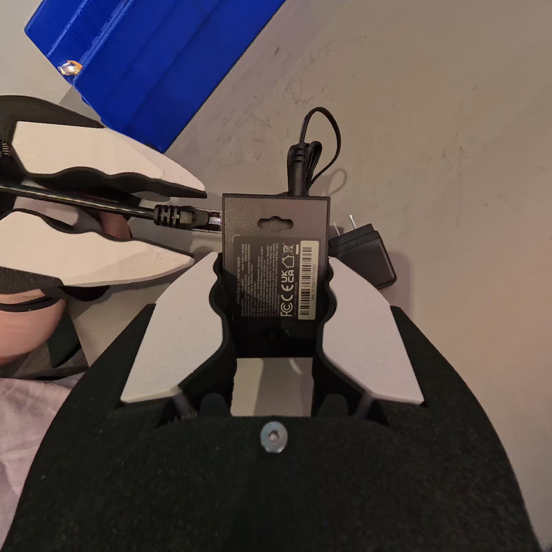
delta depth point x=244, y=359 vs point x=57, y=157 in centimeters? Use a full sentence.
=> The range offset of point x=244, y=359 beyond point x=57, y=157 is 8.8 cm.
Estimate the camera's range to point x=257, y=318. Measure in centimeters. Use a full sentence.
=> Measured from the camera, point x=257, y=318 is 11.5 cm away.
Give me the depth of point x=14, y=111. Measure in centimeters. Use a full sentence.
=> The distance from the camera to point x=14, y=111 is 11.2 cm.
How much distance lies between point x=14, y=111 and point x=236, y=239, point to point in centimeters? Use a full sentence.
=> Point x=14, y=111 and point x=236, y=239 are 12.4 cm apart.
